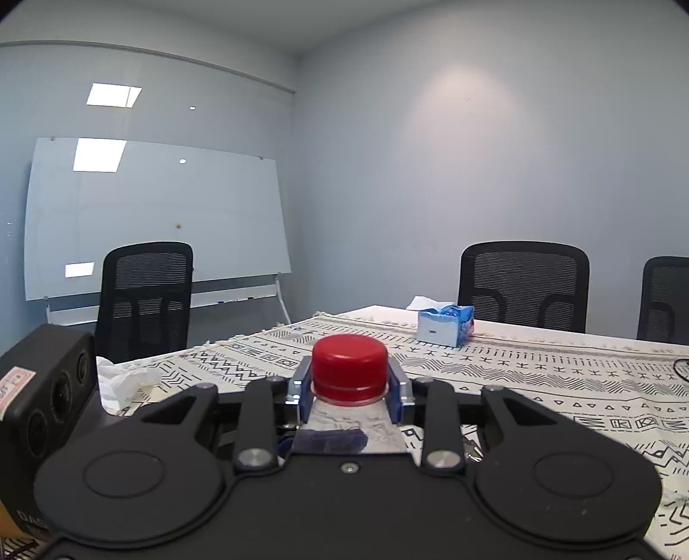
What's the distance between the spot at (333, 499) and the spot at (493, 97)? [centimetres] 207.0 centimetres
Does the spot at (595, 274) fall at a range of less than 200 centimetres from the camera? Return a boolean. true
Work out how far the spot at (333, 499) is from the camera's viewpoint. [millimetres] 48 millimetres
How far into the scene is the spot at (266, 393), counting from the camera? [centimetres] 9.1 centimetres
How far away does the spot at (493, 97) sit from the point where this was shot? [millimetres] 1517 millimetres
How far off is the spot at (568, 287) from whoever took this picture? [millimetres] 856 millimetres
